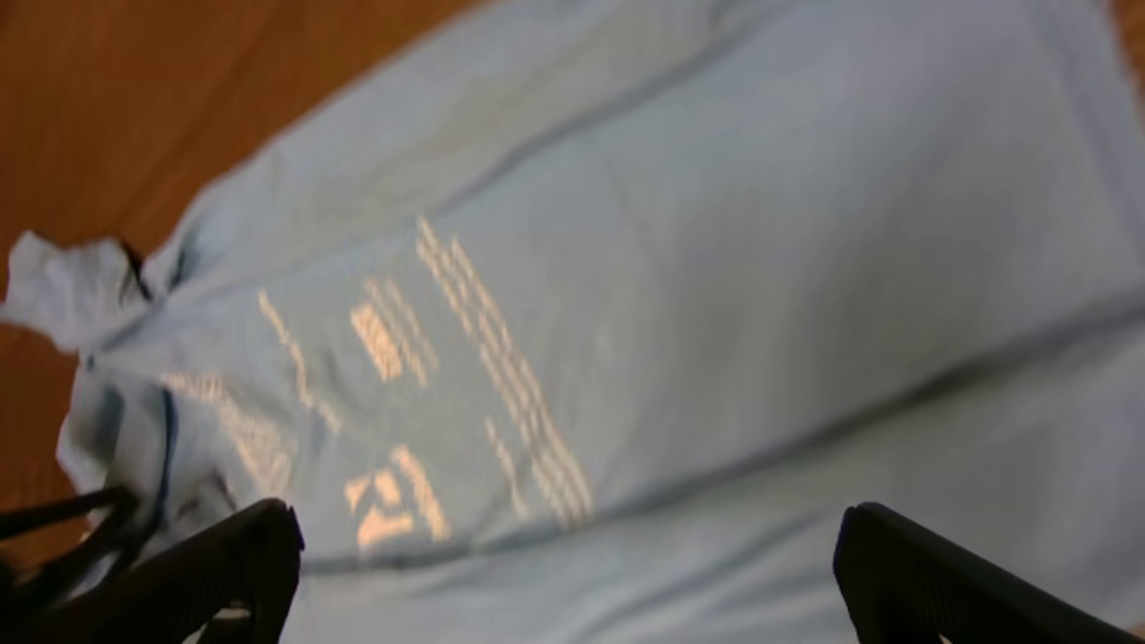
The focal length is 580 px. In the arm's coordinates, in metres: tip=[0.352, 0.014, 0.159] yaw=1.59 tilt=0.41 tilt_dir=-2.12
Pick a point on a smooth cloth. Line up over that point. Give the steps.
Smooth cloth: pixel (718, 269)
Where the gripper would land: (706, 324)
Offset right in the picture ≈ 0.003 m
Offset up in the picture ≈ 0.024 m
Picture right, in the arm's axes = (cos(yaw), sin(yaw)) = (cos(1.59), sin(1.59)) = (-0.019, 1.000)
Picture up, in the arm's axes = (-sin(yaw), cos(yaw)) = (-1.000, -0.019)
Move = offset right × picture right + offset up × picture up = 0.003 × (-0.019, 1.000) + 0.024 × (-1.000, -0.019) = (-0.024, 0.003) m
New position = tip + move = (0.352, 0.014) + (-0.024, 0.003) = (0.328, 0.017) m
Length of the move = √((-0.024)² + 0.003²) = 0.024 m
Already lined up (within 0.02 m)? 0.024 ≥ 0.02, so no
